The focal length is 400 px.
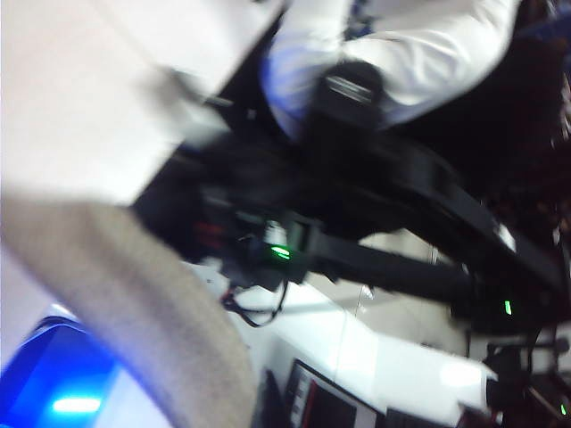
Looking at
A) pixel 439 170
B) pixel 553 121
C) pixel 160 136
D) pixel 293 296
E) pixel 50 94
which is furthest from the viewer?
pixel 553 121

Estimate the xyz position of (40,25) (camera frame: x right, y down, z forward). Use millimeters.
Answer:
(-265, -200, 425)

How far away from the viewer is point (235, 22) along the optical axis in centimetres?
66.9

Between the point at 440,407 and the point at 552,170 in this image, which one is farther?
the point at 552,170

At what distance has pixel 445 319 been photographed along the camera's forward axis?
3.175 m

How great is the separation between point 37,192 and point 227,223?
0.795 feet

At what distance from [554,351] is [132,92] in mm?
2999

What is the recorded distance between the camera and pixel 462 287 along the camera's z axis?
41.6 centimetres

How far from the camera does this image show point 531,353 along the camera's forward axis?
2.673 metres

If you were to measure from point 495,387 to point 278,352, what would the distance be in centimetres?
46.3

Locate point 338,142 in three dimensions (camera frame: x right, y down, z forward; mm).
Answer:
(30, -48, 268)

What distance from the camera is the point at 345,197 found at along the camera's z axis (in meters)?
0.321

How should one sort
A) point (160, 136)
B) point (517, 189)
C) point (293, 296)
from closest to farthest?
point (160, 136) → point (293, 296) → point (517, 189)

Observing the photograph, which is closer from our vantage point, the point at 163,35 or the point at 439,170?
the point at 439,170

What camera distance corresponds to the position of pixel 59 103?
1.404 ft

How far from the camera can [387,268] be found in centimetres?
44.9

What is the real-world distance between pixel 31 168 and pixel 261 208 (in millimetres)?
258

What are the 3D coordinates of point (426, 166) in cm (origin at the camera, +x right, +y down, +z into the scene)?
(10.5, -3.9, 32.2)

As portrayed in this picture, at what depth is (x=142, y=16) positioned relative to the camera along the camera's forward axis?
0.532m

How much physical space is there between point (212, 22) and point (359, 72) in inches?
17.15

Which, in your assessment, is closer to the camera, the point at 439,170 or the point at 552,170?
the point at 439,170

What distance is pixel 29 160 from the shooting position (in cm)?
39.7

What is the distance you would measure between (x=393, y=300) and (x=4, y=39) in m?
2.547
